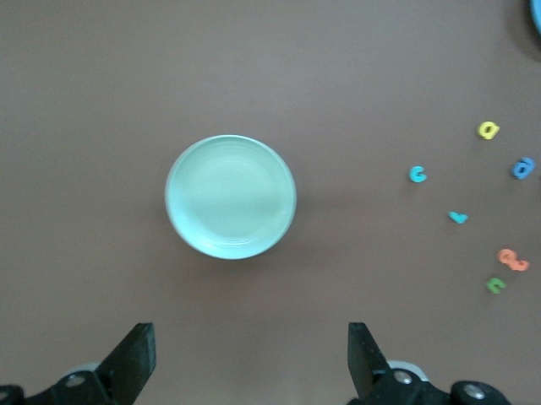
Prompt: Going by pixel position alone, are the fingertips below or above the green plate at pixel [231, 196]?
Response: below

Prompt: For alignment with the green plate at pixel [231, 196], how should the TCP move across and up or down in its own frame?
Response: 57mm to the left and 47mm up

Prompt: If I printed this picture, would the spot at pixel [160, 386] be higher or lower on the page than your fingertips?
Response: lower

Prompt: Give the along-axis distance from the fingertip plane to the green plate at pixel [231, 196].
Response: 364mm

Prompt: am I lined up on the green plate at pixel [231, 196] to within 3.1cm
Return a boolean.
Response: false

